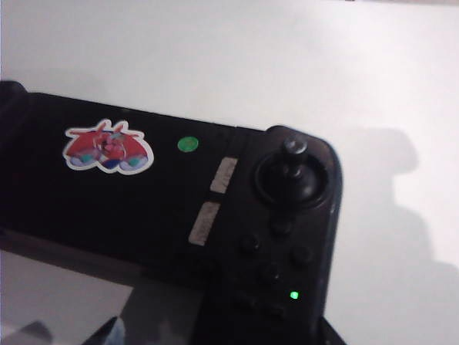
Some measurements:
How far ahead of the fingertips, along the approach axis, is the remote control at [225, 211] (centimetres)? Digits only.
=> 4.9
